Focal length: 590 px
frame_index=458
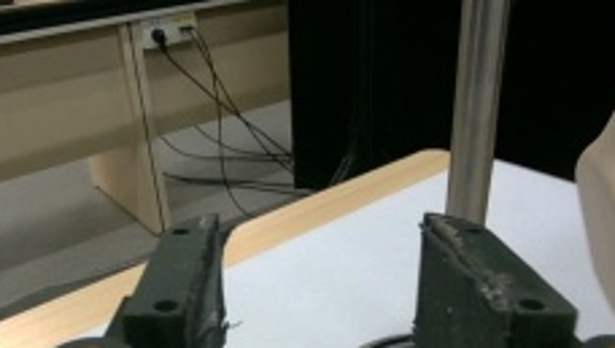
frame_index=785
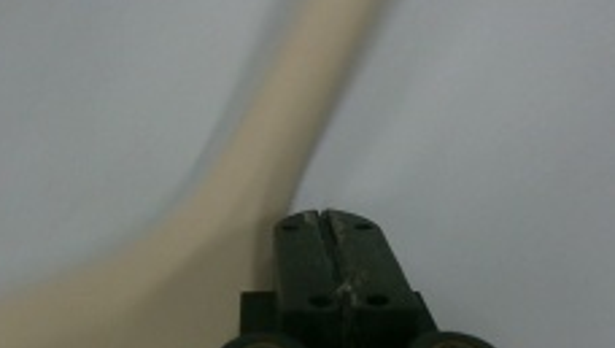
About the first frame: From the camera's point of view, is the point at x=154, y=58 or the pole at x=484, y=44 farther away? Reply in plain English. The point at x=154, y=58, by depth.
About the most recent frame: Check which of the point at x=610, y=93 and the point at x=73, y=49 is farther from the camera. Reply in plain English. The point at x=610, y=93, by depth.
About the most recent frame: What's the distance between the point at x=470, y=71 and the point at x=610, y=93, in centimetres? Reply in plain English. Looks like 3 cm.
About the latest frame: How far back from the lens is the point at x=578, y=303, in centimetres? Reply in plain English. 13 cm or so.
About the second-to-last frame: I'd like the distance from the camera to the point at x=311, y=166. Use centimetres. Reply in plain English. About 167 cm from the camera.
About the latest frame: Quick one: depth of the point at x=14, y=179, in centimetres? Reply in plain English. Roughly 11 cm from the viewpoint.
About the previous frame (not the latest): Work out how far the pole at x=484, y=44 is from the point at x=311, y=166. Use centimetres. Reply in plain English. Approximately 144 cm.
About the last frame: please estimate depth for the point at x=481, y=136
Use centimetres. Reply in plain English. 13 cm or so.
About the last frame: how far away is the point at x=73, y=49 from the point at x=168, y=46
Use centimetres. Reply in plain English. Best guess: 2 cm.
